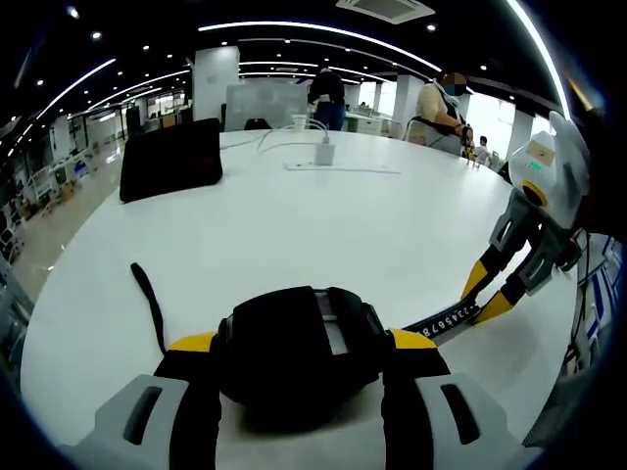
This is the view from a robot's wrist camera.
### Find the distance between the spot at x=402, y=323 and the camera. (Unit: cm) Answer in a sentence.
I'd say 16.6 centimeters.

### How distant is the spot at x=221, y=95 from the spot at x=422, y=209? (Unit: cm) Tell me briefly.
About 517.9 centimeters.

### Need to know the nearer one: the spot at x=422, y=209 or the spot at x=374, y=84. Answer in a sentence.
The spot at x=422, y=209 is closest.

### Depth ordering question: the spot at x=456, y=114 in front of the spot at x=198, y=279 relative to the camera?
nope

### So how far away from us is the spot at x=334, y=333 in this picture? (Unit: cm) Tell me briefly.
7.3 centimeters from the camera.

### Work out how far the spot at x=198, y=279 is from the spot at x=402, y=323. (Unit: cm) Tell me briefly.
About 20.1 centimeters, straight-line.

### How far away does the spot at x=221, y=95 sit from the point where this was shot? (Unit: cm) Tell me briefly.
Roughly 367.7 centimeters.

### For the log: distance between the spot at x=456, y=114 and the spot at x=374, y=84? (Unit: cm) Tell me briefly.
approx 559.3 centimeters

